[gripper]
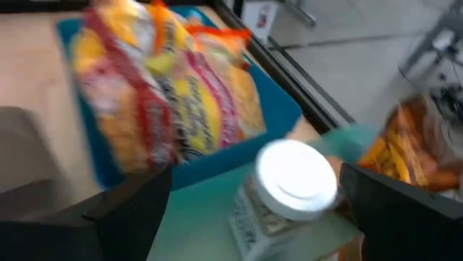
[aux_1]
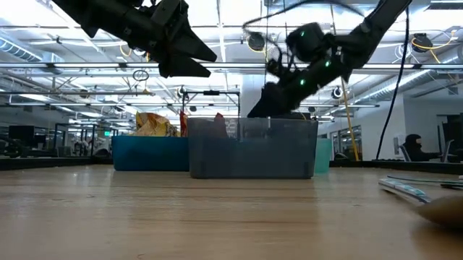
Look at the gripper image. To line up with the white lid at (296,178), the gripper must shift right.
